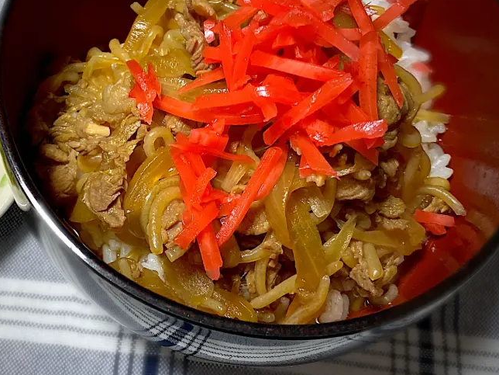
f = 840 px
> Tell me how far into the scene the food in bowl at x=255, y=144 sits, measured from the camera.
Approximately 25 cm.
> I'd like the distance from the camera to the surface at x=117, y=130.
Approximately 26 cm.
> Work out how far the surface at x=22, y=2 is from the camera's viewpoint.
Approximately 26 cm.
